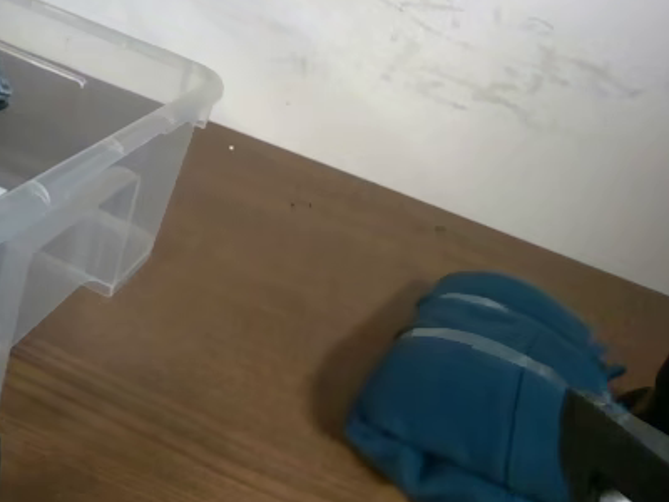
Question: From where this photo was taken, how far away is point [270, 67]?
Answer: Approx. 0.585 metres

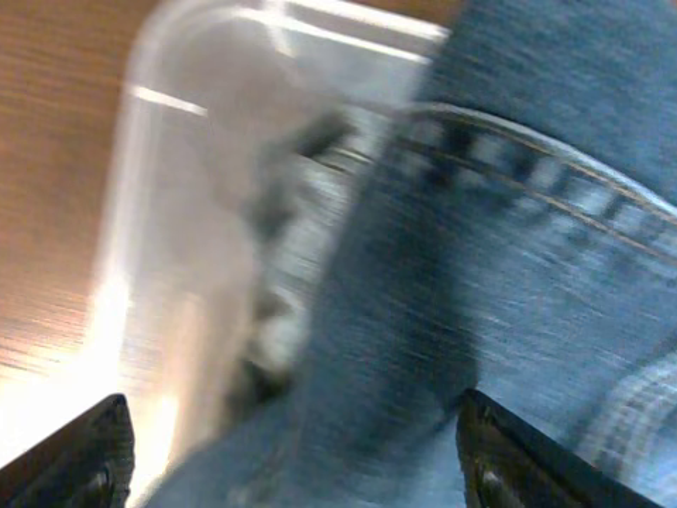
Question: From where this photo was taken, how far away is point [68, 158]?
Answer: Approx. 0.254 metres

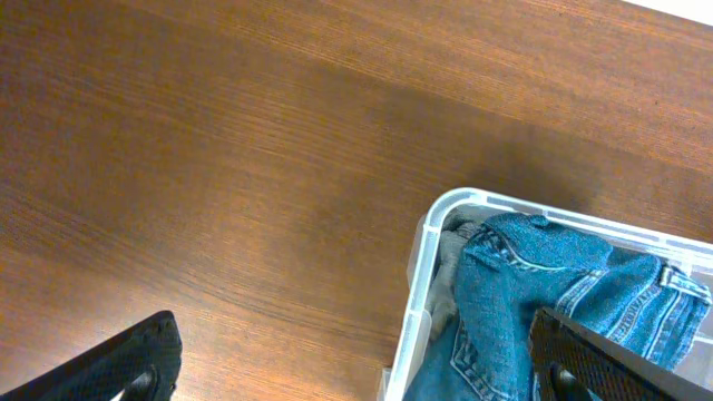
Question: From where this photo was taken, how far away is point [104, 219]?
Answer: Approx. 0.375 metres

